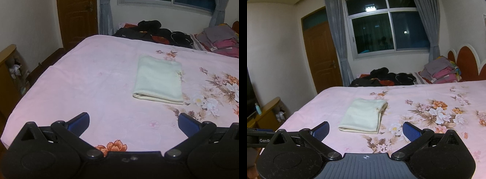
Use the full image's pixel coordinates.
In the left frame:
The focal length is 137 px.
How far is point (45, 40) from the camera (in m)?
2.046
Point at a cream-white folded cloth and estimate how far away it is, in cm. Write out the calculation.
Location: (158, 80)
Opposite edges: (136, 76), (181, 82)
Size in the image = √((181 − 136)² + (82 − 76)²) = 45 px
Physical size ≈ 17.4 cm
Distance = focal length × physical size / size in the image = 137 × 17.4 / 45 = 53.0 cm
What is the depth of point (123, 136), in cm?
34.3
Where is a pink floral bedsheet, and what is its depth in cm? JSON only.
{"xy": [83, 76], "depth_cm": 53.2}
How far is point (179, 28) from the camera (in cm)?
206.7
